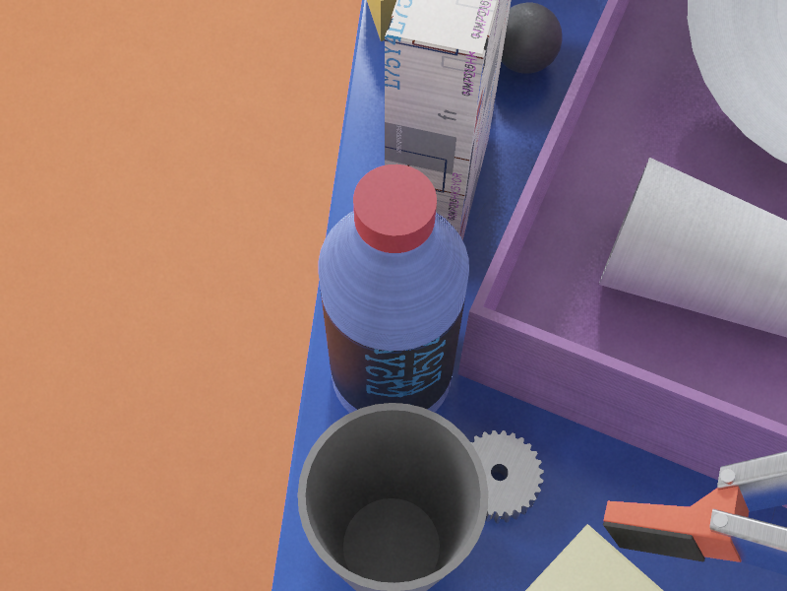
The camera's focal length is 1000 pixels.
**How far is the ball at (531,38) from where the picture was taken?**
55.9 centimeters.

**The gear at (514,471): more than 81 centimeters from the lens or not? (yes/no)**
No.

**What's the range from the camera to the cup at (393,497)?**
47.4 centimeters.

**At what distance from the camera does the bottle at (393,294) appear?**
37.9 centimeters.

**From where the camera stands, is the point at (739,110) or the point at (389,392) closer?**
The point at (389,392).

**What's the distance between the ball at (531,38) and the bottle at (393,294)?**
24.3 centimeters.

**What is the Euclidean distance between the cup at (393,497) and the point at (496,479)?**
5.1 centimeters.

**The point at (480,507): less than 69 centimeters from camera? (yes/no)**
Yes.

